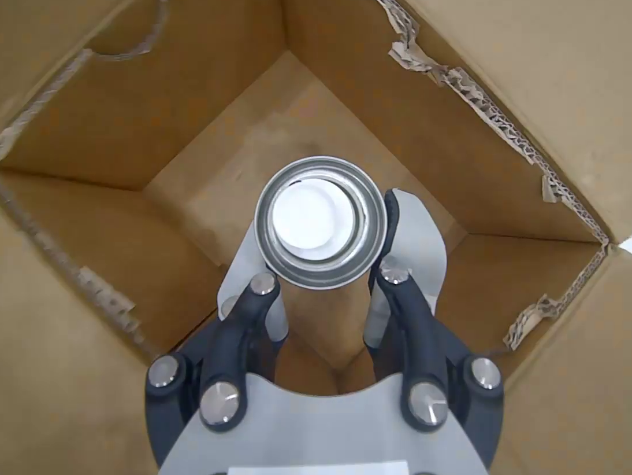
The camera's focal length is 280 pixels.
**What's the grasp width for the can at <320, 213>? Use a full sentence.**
From the image, the width of the can at <320, 213> is estimated at 4.3 cm.

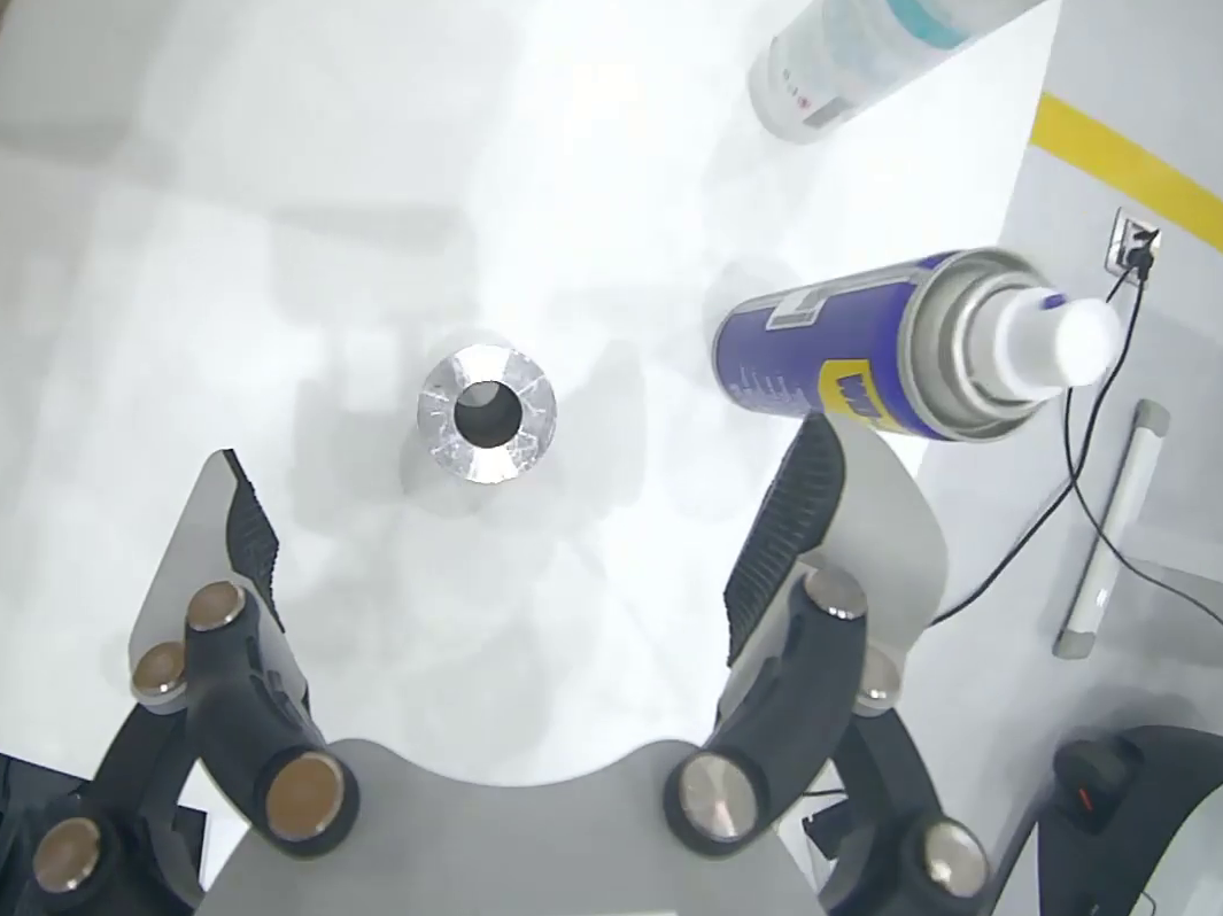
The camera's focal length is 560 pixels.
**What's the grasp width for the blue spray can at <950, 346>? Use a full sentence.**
From the image, the width of the blue spray can at <950, 346> is estimated at 4.1 cm.

